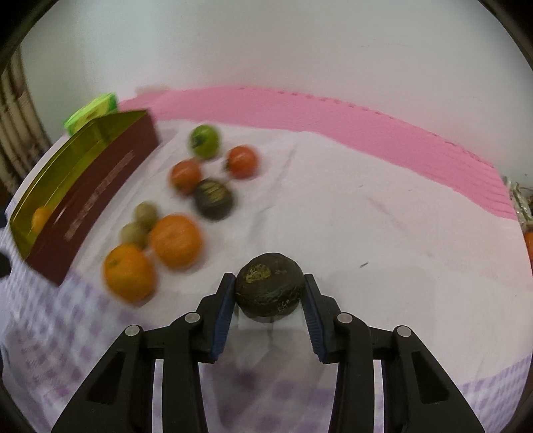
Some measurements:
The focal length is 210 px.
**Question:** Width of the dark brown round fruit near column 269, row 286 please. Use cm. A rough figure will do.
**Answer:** Around 4cm.

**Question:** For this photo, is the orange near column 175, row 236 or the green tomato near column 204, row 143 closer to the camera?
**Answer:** The orange.

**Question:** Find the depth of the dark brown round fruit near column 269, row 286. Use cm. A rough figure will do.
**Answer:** Around 10cm.

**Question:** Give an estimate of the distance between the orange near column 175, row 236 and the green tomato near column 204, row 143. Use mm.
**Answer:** Around 110mm.

